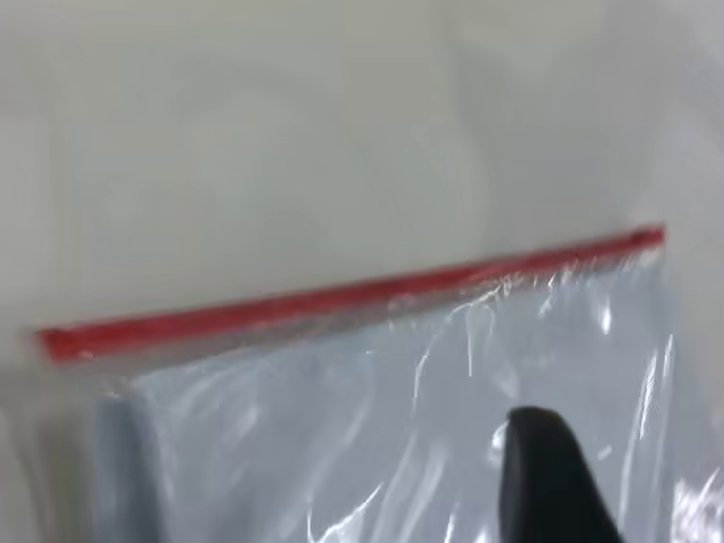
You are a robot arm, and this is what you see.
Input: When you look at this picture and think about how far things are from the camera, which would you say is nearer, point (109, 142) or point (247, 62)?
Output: Point (109, 142)
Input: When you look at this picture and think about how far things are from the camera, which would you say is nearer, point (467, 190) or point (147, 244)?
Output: Point (147, 244)
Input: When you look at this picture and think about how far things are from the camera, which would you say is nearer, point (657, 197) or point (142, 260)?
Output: Point (142, 260)
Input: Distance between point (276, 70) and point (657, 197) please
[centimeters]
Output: Approx. 24.2 cm
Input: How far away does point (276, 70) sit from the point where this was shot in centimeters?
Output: Approx. 33.9 cm
